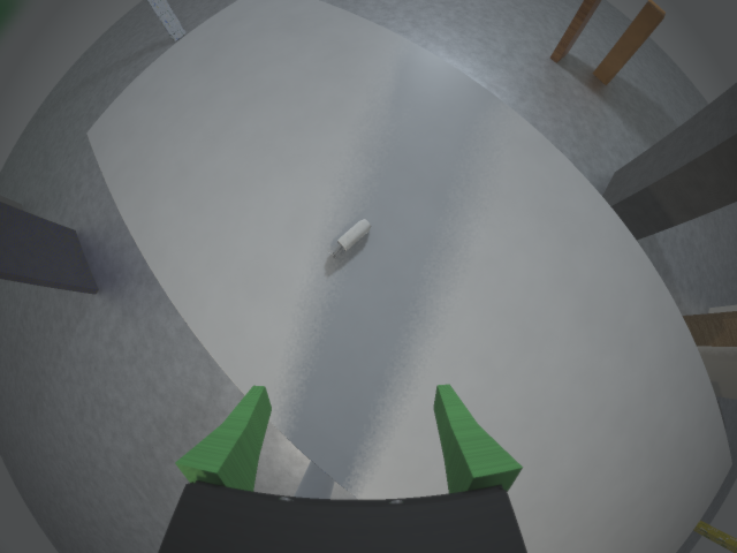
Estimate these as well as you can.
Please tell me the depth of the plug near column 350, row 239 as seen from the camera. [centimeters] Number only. 31.7
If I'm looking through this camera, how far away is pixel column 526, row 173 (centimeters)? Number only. 33.9
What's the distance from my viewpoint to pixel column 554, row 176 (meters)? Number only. 0.338
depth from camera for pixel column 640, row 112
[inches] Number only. 53.0
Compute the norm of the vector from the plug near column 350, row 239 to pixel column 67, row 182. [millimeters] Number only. 2588
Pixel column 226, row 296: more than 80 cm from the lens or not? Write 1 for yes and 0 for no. 0
